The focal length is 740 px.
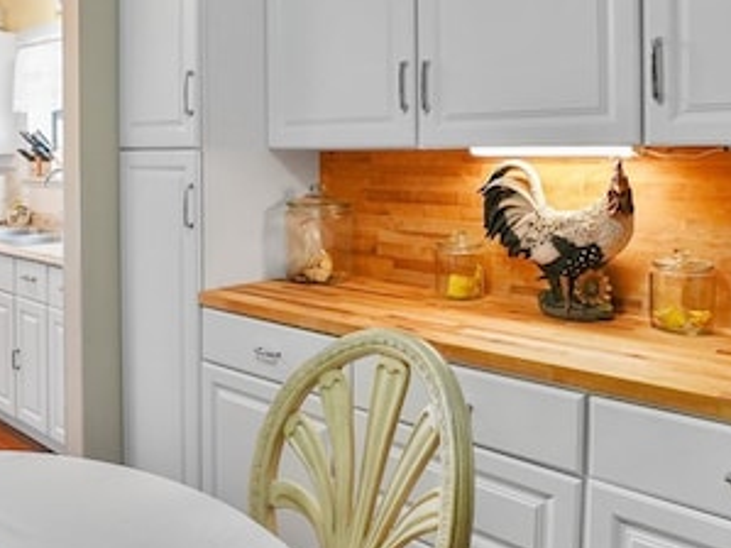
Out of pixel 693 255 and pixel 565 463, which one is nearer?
pixel 565 463

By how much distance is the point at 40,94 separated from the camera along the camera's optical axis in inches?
162

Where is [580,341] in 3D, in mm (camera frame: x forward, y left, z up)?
(1910, -497, -149)

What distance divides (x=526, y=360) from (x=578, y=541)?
378 mm

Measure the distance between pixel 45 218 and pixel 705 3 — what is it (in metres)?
3.69

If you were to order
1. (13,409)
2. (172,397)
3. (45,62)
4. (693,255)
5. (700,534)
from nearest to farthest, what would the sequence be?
(700,534), (693,255), (172,397), (13,409), (45,62)

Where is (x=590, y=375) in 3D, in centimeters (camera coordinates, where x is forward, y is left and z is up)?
(166, -45, -20)

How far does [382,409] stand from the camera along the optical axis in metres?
1.22

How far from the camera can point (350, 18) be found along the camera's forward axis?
2230 mm

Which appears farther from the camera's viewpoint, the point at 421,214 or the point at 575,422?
the point at 421,214

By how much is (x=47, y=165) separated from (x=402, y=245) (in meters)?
2.60

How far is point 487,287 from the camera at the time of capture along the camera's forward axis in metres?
2.45

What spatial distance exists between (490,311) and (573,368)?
566 millimetres

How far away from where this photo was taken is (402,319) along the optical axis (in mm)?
2089

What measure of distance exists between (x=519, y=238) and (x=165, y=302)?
3.89 ft

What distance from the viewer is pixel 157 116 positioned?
2420 mm

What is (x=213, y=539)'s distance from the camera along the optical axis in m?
1.07

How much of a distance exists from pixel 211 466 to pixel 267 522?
3.84 ft

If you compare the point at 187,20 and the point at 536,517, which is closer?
the point at 536,517

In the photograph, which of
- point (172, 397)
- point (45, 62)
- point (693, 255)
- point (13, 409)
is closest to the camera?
point (693, 255)

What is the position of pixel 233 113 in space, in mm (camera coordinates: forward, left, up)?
(2403, 446, 538)

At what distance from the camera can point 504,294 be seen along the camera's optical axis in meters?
2.42

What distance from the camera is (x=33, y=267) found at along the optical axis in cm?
313
